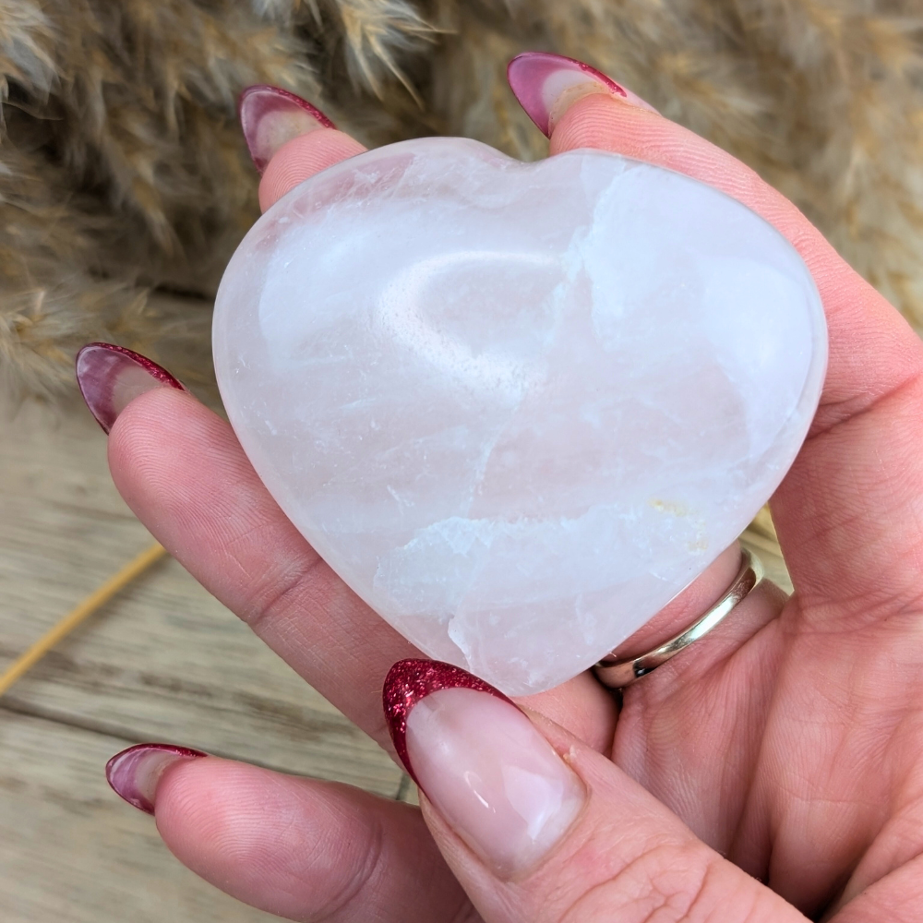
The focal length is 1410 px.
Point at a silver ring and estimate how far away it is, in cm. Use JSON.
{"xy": [687, 637], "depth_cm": 16.1}
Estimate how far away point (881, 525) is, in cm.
14.6
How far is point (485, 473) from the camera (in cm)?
13.1
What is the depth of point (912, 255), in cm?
18.3
